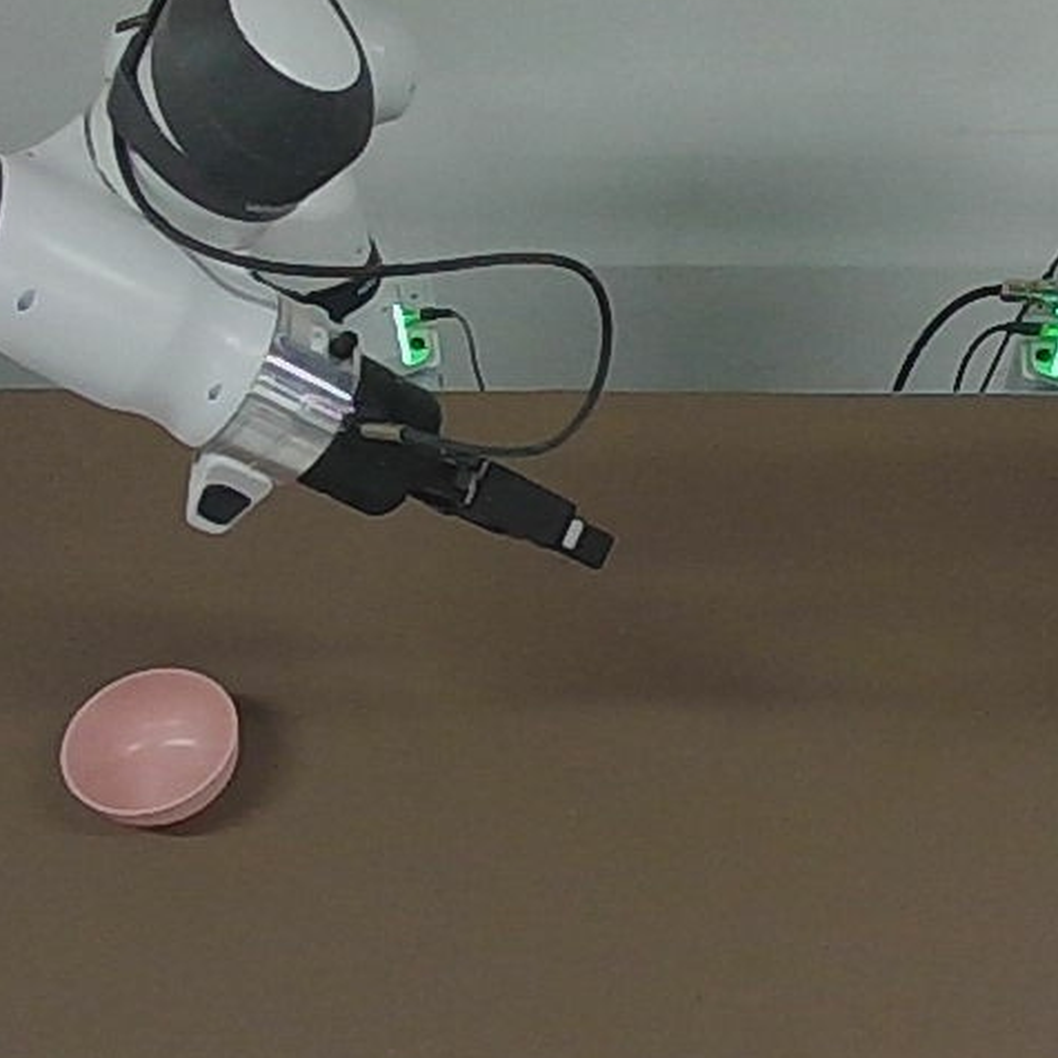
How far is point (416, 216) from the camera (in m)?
1.85
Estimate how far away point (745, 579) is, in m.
1.12
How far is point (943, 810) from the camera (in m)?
0.99
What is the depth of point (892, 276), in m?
1.95
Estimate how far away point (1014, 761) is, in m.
1.02
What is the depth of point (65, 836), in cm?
96.6
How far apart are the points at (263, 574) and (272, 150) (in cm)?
56.2
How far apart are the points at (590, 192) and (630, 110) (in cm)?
13.8
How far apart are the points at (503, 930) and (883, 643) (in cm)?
37.1
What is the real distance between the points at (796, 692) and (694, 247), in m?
1.05
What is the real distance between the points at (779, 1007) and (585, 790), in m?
0.21
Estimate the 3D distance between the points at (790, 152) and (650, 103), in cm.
19.2
